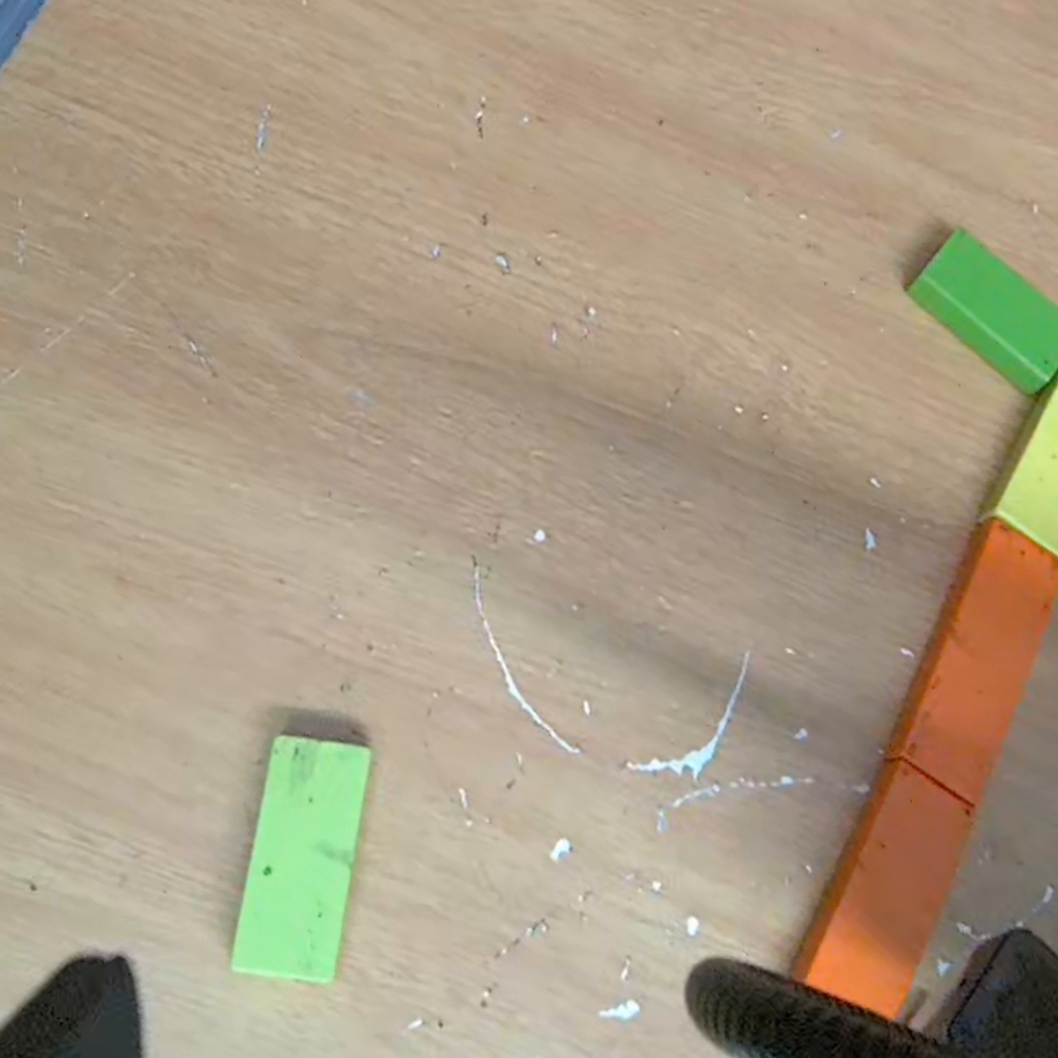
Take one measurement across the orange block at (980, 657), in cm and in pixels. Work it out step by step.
True size ≈ 8.8 cm
Endpoints: (933, 779), (1027, 538)
Size in the image = √((1027 - 933)² + (779 - 538)²) = 259 px
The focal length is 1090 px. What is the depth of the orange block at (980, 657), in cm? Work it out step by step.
Depth = focal length · true size / size in the image = 1090 · 8.8 / 259 = 37.0 cm
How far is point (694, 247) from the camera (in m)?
0.425
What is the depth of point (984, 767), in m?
0.357
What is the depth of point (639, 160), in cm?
43.7
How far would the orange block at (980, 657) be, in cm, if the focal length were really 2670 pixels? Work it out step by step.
Depth = focal length · true size / size in the image = 2670 · 8.8 / 259 = 90.7 cm
